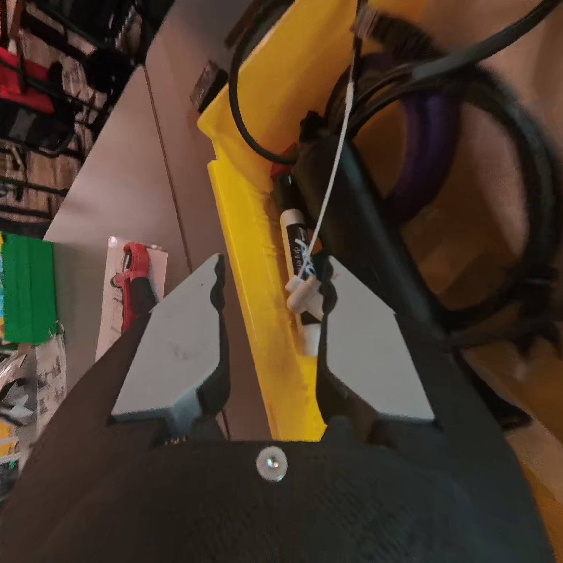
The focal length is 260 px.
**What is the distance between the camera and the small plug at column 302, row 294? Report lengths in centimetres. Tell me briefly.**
About 14.8 centimetres.

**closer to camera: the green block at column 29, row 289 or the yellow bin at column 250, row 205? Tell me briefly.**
The yellow bin sits closer.

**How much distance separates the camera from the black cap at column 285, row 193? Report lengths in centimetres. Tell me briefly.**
The depth is 17.2 centimetres.

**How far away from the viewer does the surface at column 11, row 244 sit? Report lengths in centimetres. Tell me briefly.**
64.8 centimetres from the camera.

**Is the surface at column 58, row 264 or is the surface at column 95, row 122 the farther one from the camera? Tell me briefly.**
Farther: the surface at column 95, row 122

